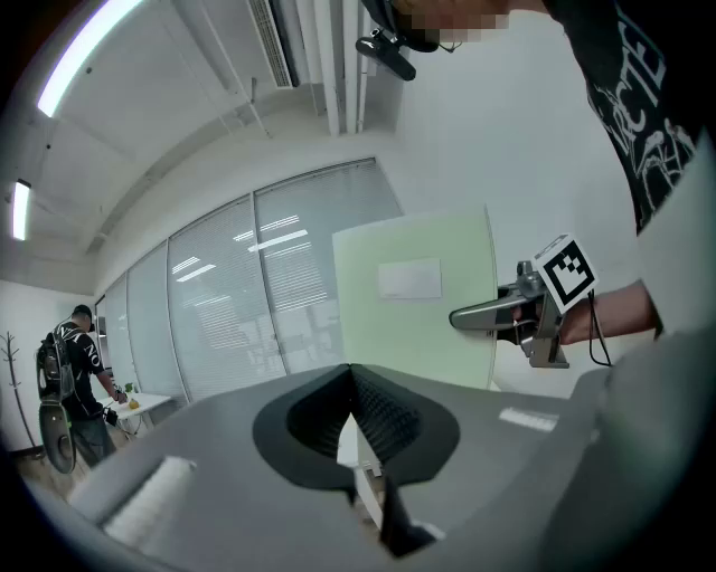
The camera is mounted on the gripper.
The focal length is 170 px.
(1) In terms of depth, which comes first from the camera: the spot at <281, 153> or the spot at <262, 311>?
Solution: spot at <262, 311>
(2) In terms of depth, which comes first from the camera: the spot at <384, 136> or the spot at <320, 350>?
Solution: spot at <320, 350>
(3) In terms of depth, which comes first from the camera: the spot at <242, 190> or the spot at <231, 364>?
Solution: spot at <231, 364>
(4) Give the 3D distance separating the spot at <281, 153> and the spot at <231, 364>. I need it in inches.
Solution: 72.8
